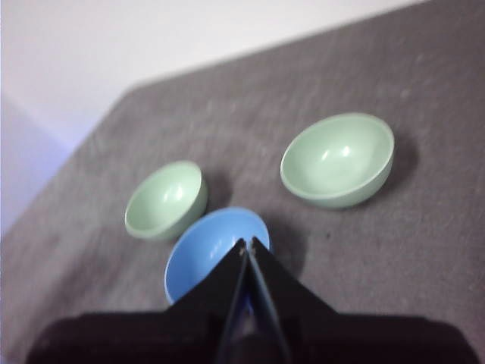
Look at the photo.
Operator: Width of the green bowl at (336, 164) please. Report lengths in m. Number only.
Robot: 0.136
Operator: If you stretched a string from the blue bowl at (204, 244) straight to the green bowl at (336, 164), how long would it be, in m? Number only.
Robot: 0.205
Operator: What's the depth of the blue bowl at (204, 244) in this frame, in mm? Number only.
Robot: 445
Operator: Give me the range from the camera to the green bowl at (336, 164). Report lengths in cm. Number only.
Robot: 46.3
